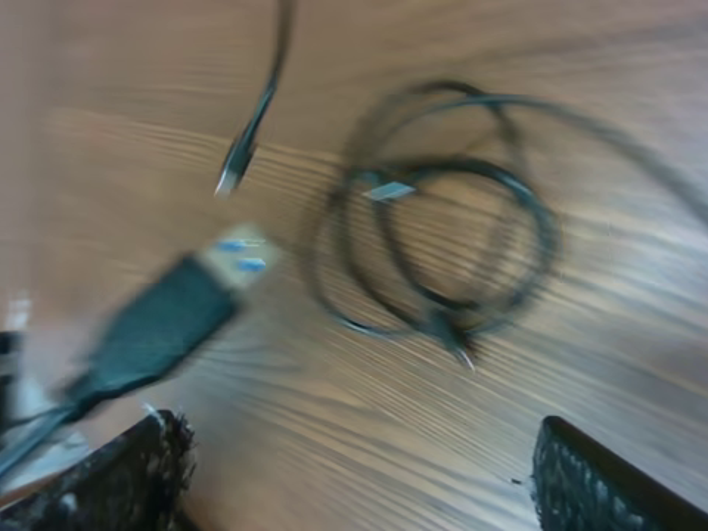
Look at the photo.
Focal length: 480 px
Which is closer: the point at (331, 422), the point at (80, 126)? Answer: the point at (331, 422)
